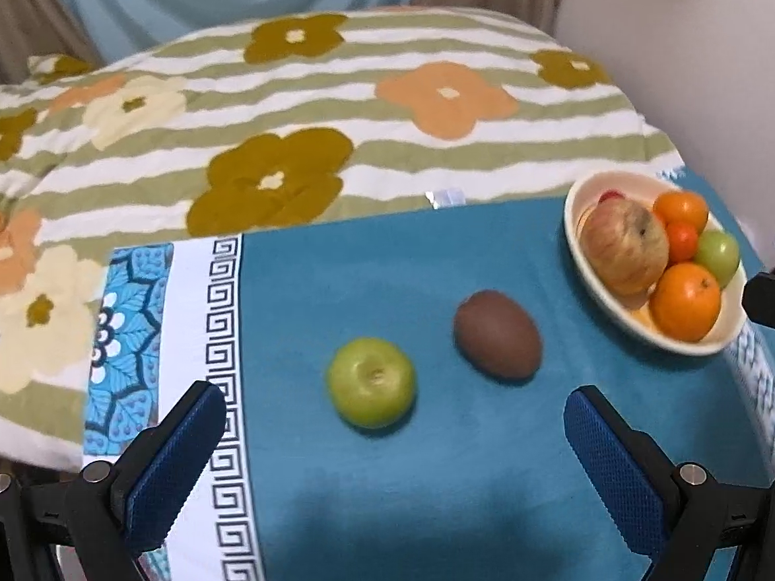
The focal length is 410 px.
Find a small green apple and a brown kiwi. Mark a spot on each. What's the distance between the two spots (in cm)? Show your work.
Small green apple: pixel (371, 381), depth ≈ 21.4 cm
Brown kiwi: pixel (497, 344), depth ≈ 24.3 cm
Offset in the image plane ≈ 7.7 cm
Depth offset = 24.3 − 21.4 = 2.9 cm
Distance = √(offset in the image plane² + depth offset²) = √(7.7² + 2.9²) = 8.2 cm
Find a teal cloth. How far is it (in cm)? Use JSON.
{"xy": [433, 527], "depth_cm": 20.5}
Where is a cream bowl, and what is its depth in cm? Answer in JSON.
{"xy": [606, 299], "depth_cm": 25.9}
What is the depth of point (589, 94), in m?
0.808
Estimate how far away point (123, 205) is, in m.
0.601
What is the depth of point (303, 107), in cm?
73.4
